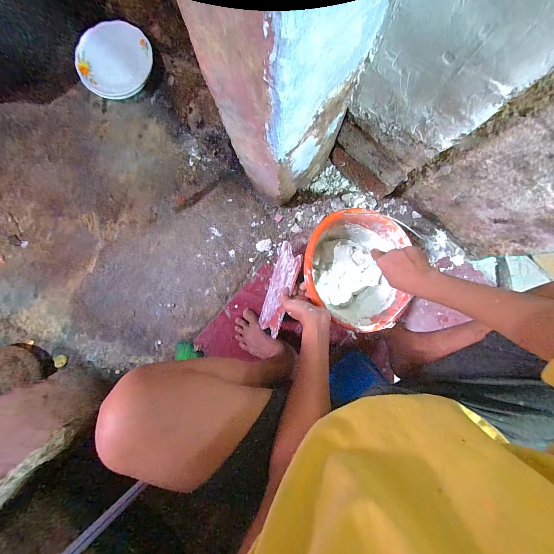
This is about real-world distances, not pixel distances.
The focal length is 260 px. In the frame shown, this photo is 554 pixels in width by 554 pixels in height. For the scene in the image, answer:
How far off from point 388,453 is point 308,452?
0.270 feet

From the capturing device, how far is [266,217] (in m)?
0.693

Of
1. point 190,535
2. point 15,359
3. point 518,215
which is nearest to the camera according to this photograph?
point 518,215

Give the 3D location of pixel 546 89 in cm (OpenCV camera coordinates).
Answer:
(30.9, -21.5, 29.5)

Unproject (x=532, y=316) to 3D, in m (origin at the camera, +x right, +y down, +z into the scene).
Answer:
(0.303, 0.047, 0.305)

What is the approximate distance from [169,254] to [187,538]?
2.220 ft

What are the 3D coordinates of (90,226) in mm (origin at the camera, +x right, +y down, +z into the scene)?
(-531, -144, 732)

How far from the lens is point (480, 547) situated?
16.6 centimetres

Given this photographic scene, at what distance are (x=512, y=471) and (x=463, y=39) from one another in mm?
400

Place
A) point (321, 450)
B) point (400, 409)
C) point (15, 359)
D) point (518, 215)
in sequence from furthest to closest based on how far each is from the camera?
1. point (15, 359)
2. point (518, 215)
3. point (400, 409)
4. point (321, 450)

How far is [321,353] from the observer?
16.87 inches

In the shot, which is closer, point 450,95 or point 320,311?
point 450,95

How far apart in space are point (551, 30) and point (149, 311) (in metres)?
0.810

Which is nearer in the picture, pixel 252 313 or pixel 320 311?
pixel 320 311

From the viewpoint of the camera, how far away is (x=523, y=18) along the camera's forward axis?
22.5 centimetres

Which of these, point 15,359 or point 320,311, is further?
point 15,359

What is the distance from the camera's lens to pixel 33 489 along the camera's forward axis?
1.809ft

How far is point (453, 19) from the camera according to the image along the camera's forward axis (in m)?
0.258

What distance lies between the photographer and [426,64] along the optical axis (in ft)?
1.023

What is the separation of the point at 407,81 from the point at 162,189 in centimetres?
63.2

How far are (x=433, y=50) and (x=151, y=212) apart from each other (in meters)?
0.690

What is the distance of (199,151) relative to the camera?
2.416ft

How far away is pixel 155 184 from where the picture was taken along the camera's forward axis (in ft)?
2.401
